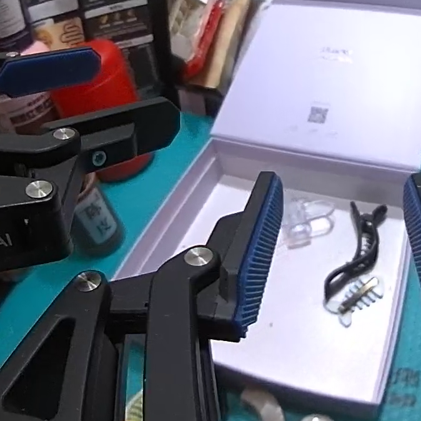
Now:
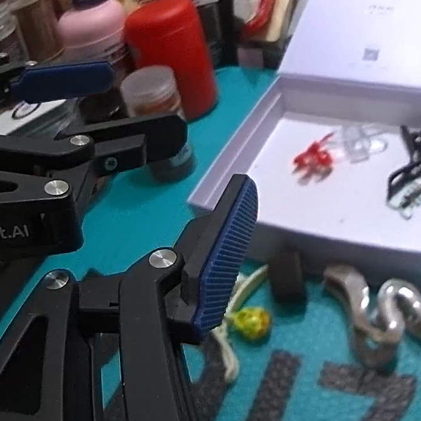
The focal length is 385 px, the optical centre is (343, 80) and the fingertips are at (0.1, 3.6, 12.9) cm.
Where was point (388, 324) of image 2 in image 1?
out of view
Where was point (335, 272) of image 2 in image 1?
[252, 397]
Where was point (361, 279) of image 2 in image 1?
[279, 411]
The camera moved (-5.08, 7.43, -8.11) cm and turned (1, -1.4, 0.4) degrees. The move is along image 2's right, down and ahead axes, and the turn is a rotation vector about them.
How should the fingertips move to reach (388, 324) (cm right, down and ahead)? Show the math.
In image 1: out of view, so can't triangulate
Depth ≈ 22.6 cm
Right of the camera ≈ 3.1 cm
Down from the camera ≈ 16.8 cm
From the fingertips = (right, down, depth) - fingertips = (3.1, 16.8, 22.6) - (0.1, 3.6, 12.9) = (3.0, 13.2, 9.7) cm
Between the fingers? no
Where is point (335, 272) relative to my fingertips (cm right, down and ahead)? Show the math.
In image 1: (252, 397)
Lens distortion: too large to triangulate
Depth ≈ 27.3 cm
Right of the camera ≈ -0.6 cm
Down from the camera ≈ 14.9 cm
From the fingertips = (right, down, depth) - fingertips = (-0.6, 14.9, 27.3) - (0.1, 3.6, 12.9) = (-0.7, 11.3, 14.4) cm
Between the fingers? no
